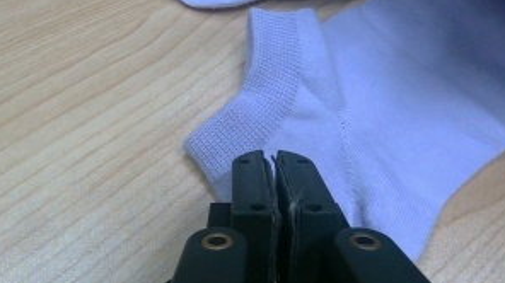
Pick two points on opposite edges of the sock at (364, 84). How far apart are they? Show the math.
True size ~ 9.5 cm
Edges: (250, 27), (500, 152)
Apparent size = sqrt((500 - 250)**2 + (152 - 27)**2) = 280 px
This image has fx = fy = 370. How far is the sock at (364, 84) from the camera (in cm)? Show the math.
Distance from the camera = focal length * true size / apparent size = 370 * 9.5 / 280 = 12.6 cm
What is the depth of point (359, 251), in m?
0.065
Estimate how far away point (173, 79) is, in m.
0.135
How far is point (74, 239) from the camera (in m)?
0.104
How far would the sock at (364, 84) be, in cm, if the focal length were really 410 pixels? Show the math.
Distance from the camera = focal length * true size / apparent size = 410 * 9.5 / 280 = 13.9 cm
